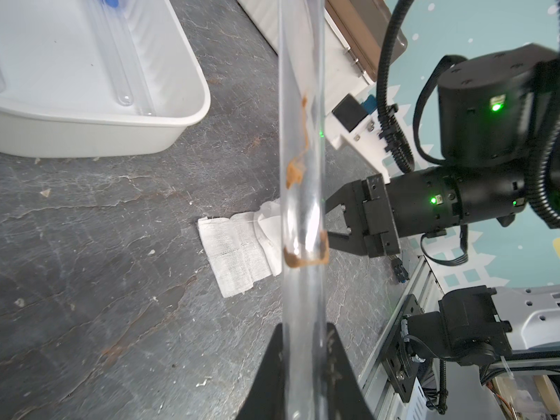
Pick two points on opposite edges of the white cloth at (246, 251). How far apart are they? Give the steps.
True size ≈ 7.2 cm
Endpoints: (237, 213), (254, 281)
Size in pixels = √((254 - 237)² + (281 - 213)²) = 70 px
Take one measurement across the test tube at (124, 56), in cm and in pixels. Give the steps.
True size ≈ 3.7 cm
Endpoints: (104, 62), (137, 53)
Size in pixels = √((137 - 104)² + (62 - 53)²) = 34 px
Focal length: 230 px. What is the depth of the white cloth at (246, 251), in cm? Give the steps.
Depth = focal length × true size / size in pixels = 230 × 7.2 / 70 = 23.7 cm
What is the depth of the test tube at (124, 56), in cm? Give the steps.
Depth = focal length × true size / size in pixels = 230 × 3.7 / 34 = 25.0 cm
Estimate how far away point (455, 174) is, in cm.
20.1
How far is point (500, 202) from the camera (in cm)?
18.7
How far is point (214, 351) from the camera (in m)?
0.192
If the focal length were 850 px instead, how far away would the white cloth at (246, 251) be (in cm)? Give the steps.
Depth = focal length × true size / size in pixels = 850 × 7.2 / 70 = 87.4 cm
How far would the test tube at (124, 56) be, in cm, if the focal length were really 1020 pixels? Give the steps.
Depth = focal length × true size / size in pixels = 1020 × 3.7 / 34 = 111.0 cm
